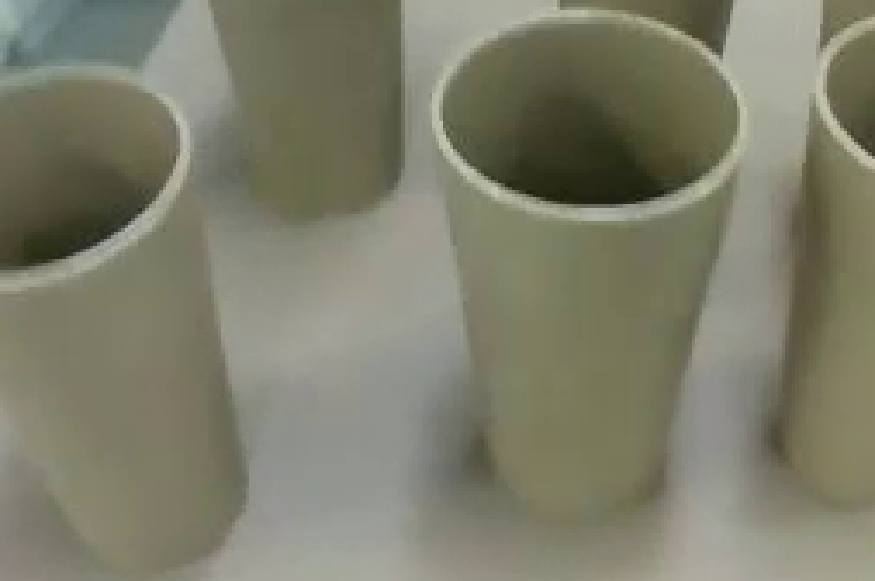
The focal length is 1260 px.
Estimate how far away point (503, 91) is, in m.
0.370
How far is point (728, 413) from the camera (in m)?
0.461
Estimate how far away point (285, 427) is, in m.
0.463
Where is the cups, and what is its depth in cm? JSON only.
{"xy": [582, 264], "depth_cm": 32.1}
